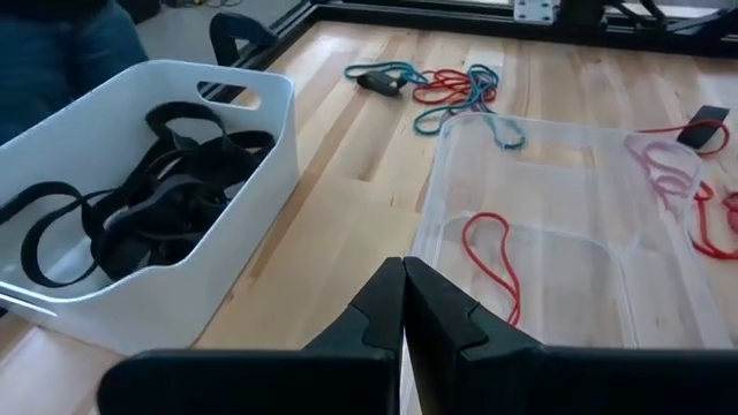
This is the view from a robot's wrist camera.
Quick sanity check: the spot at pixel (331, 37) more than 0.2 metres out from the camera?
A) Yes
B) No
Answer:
A
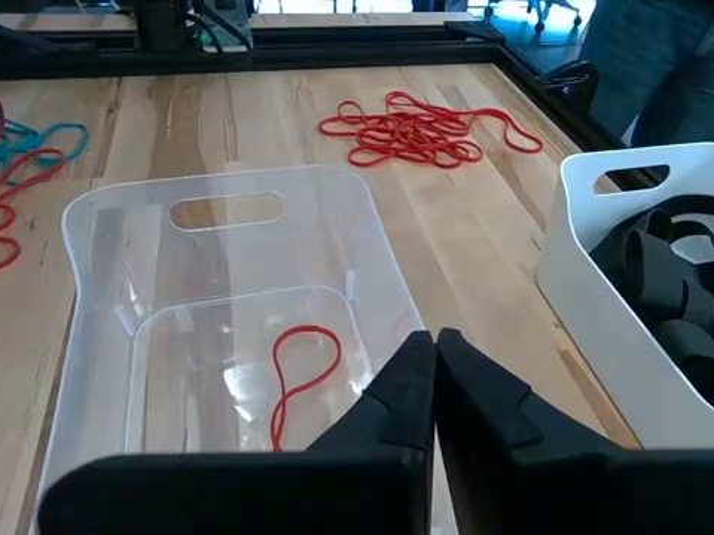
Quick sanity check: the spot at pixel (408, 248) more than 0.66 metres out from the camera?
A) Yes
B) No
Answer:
B
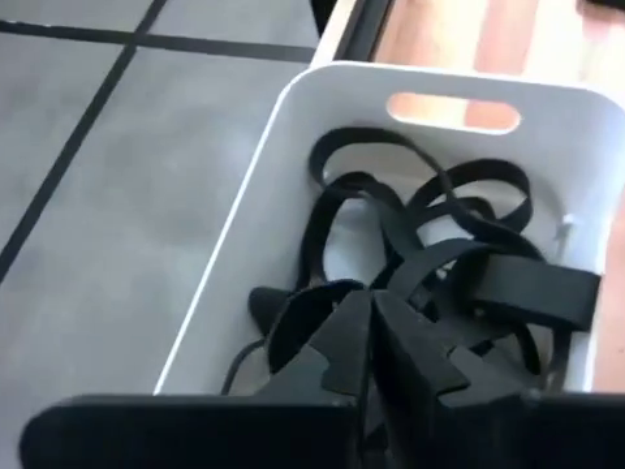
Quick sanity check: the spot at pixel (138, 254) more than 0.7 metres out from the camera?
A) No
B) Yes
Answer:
B
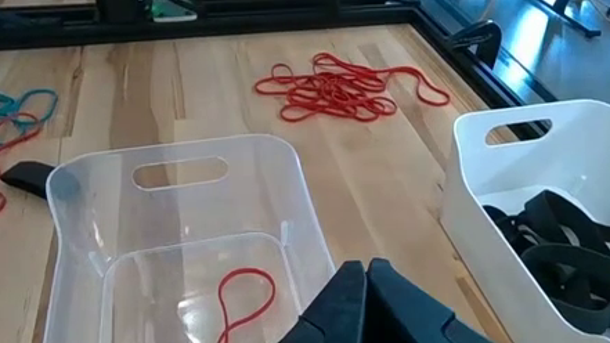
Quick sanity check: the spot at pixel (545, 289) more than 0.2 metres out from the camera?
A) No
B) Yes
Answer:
B
